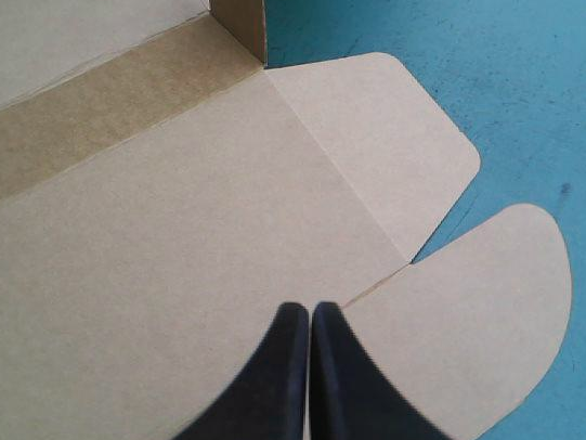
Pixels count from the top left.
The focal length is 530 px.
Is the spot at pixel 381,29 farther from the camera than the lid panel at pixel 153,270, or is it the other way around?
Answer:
The spot at pixel 381,29
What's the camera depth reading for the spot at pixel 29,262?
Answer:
33.9 centimetres
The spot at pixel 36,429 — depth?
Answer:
29.9 centimetres
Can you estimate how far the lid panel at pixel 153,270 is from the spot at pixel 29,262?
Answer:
7.7 centimetres
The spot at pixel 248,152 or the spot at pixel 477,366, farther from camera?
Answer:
The spot at pixel 248,152
